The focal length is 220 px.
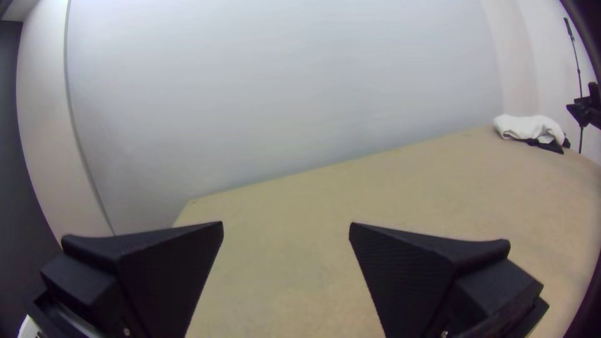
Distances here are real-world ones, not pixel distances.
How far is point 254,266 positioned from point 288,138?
0.392 m

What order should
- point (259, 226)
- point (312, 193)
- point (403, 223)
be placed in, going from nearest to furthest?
point (403, 223), point (259, 226), point (312, 193)

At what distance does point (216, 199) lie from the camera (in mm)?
466

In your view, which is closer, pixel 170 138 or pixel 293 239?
pixel 293 239

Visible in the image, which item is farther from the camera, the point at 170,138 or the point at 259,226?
the point at 170,138

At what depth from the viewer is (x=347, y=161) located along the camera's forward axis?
1.679 feet

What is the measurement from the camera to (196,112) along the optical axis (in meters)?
0.527

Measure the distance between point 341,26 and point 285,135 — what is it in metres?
0.356

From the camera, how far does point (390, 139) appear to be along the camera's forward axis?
0.619m

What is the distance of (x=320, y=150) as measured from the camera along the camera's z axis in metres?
0.602

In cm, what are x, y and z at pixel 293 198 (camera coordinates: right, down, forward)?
(1.6, 4.6, 40.0)

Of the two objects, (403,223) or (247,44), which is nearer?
(403,223)

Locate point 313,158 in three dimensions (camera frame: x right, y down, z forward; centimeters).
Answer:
(7.9, -4.3, 60.6)

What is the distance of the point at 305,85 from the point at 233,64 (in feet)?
0.653

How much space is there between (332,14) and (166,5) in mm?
471

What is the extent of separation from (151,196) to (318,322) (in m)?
0.620

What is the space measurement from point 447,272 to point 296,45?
0.583 meters

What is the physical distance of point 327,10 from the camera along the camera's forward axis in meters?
0.468

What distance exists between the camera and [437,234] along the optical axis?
225 millimetres

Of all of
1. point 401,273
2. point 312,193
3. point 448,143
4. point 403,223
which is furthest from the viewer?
point 448,143

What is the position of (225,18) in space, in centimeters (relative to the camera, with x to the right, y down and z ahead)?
(-15.9, -40.9, 44.8)

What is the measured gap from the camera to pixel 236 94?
0.525m

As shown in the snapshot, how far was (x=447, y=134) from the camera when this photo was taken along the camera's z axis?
557mm
